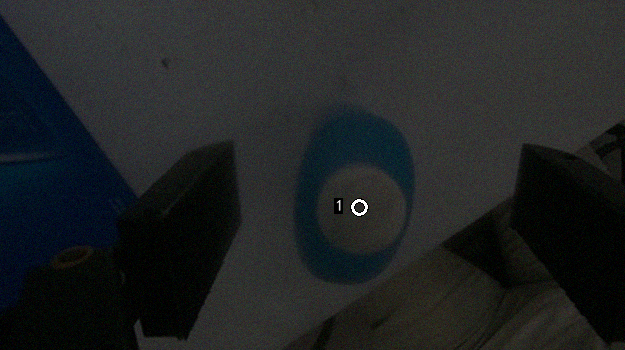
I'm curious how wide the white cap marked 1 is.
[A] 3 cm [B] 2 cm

A

